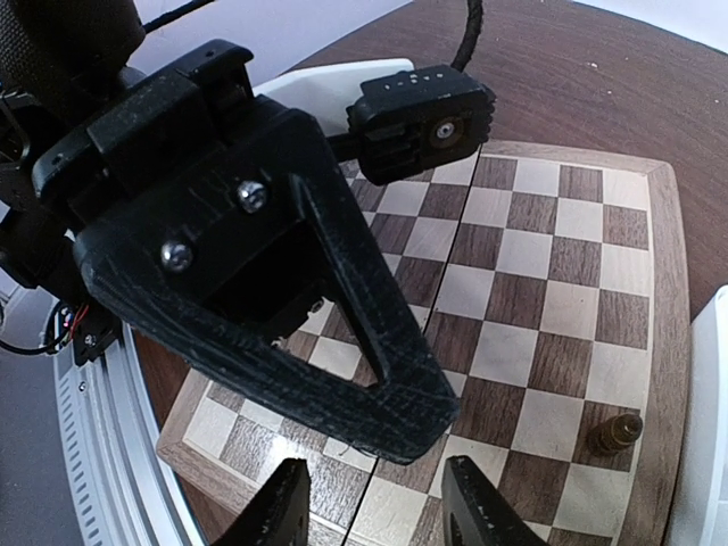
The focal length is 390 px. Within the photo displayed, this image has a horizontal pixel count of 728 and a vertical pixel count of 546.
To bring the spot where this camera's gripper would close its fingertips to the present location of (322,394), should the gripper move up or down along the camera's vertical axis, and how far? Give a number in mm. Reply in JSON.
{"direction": "up", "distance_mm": 31}

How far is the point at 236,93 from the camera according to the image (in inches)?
3.53

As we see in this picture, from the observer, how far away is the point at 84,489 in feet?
0.75

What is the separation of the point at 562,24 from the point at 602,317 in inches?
16.52

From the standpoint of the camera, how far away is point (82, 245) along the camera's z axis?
2.75 inches

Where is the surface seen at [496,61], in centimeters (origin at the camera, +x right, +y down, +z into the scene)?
(13.9, -22.8, 36.7)

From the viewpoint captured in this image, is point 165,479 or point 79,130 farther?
point 165,479

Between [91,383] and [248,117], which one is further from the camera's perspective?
[91,383]

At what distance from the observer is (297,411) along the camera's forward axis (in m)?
0.07

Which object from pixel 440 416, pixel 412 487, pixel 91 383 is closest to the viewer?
pixel 440 416

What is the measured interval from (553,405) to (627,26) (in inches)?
19.31

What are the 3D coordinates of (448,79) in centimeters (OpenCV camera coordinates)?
(2.8, -6.8, 12.4)

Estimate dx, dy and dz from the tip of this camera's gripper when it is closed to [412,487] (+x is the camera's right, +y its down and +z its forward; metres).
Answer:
(0.018, 0.046, 0.067)

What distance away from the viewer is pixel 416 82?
124 mm

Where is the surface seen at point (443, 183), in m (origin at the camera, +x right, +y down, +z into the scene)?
(0.049, -0.058, 0.254)

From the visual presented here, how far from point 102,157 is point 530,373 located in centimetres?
18.6

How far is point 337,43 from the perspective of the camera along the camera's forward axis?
507mm

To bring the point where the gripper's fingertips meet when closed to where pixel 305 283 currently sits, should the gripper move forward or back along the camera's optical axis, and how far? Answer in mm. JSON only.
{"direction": "forward", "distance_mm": 24}

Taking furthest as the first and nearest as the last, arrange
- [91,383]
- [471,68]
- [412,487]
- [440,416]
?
1. [471,68]
2. [91,383]
3. [412,487]
4. [440,416]

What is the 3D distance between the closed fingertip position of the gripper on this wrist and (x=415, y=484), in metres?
0.08

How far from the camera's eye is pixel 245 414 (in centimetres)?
20.5

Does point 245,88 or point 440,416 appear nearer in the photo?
point 440,416

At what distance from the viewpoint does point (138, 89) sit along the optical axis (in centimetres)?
7.5

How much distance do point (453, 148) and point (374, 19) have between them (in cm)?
57.1

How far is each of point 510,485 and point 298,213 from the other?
0.15 meters

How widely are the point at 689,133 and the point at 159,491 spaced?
0.51m

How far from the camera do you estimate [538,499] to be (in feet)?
0.45
